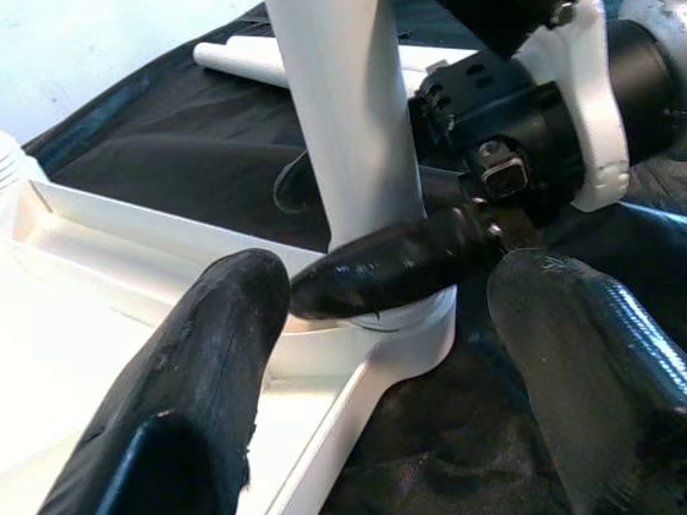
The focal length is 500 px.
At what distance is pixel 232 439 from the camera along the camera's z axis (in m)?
0.07

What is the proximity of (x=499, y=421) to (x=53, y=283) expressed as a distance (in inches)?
9.31

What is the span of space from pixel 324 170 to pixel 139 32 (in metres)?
0.50

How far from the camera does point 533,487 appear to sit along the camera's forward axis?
161 mm

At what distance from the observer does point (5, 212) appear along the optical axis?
0.966 ft

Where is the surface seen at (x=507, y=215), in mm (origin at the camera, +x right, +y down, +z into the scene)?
(48, -12, 144)

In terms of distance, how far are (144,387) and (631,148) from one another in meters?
0.15

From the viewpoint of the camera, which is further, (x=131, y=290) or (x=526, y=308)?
(x=131, y=290)

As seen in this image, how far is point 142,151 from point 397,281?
0.992 ft

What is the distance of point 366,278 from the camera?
15.0 cm

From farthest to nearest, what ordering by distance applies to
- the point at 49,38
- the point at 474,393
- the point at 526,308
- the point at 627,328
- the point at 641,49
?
the point at 49,38, the point at 474,393, the point at 641,49, the point at 526,308, the point at 627,328

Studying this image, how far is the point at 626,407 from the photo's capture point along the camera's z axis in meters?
0.06

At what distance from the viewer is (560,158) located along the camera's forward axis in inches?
5.60

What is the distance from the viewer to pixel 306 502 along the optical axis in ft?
0.52

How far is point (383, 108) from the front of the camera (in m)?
0.15

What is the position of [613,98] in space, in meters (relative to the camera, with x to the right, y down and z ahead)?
(0.075, -0.044, 0.134)

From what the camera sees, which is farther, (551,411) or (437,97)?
(437,97)

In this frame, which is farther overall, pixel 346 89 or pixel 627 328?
pixel 346 89

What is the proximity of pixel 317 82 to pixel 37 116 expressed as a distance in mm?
453

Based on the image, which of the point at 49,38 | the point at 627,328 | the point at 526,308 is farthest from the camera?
the point at 49,38

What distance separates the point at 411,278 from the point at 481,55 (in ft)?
0.25

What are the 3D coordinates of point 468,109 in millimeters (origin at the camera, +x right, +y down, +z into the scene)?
(37, -44, 146)

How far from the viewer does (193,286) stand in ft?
0.27
